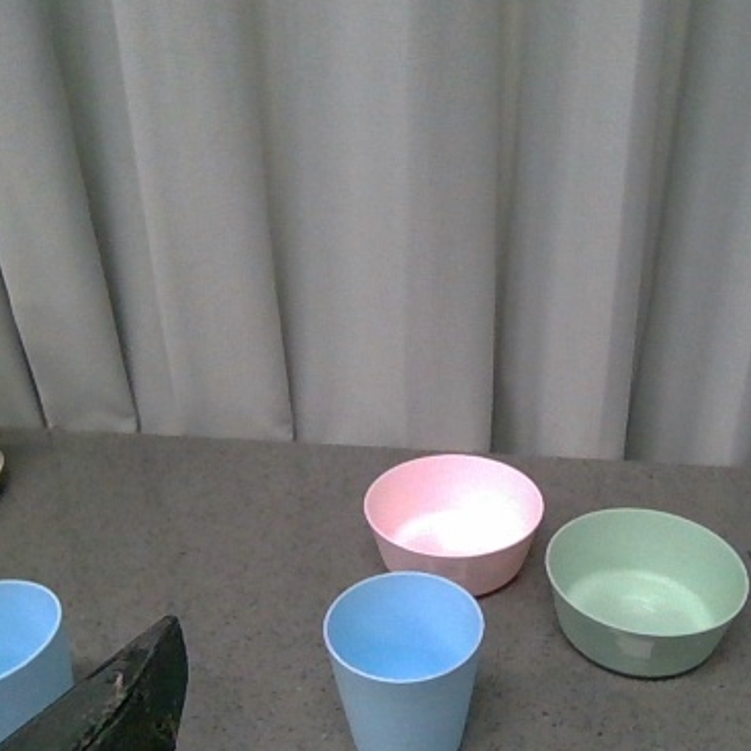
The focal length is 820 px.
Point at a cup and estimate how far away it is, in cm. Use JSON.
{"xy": [402, 631], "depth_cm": 43.5}
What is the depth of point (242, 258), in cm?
61.2
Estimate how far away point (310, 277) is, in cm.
63.9
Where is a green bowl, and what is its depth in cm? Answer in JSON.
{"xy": [647, 584], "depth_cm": 53.5}
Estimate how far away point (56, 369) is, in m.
0.677
